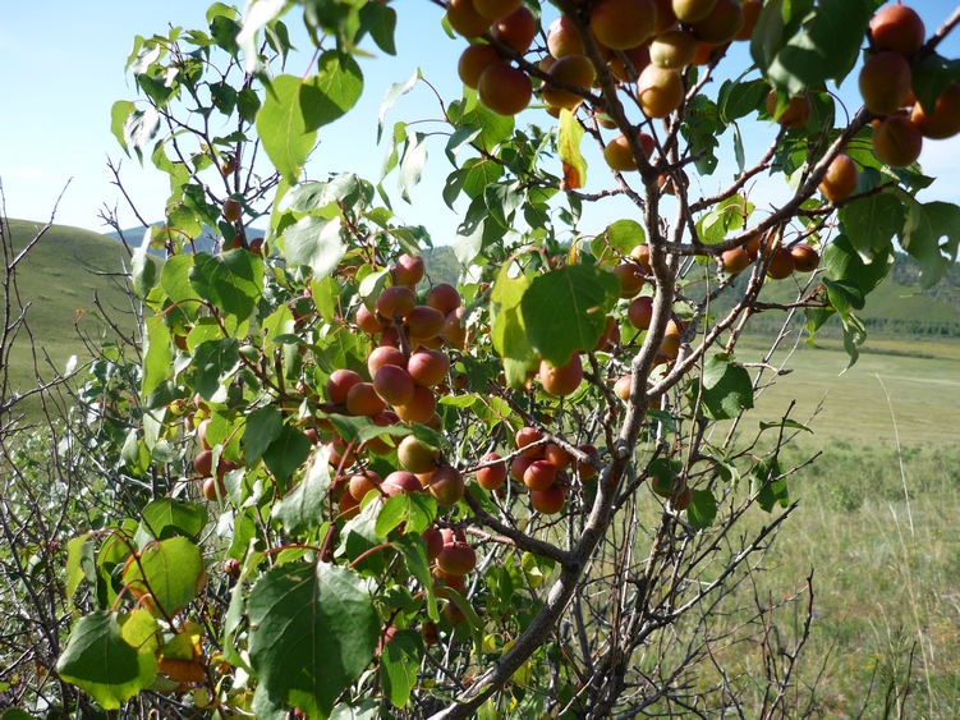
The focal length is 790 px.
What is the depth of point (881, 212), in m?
0.388
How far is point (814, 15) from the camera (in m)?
0.278
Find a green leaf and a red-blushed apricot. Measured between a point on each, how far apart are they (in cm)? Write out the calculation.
Green leaf: at (285, 127), depth ≈ 33.4 cm
Red-blushed apricot: at (885, 82), depth ≈ 29.8 cm
Gap across the image ≈ 23.4 cm
Depth gap = 33.4 - 29.8 = 3.6 cm
Straight-line distance = √(gap across the image² + depth gap²) = √(23.4² + 3.6²) = 23.7 cm
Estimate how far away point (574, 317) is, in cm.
32.6
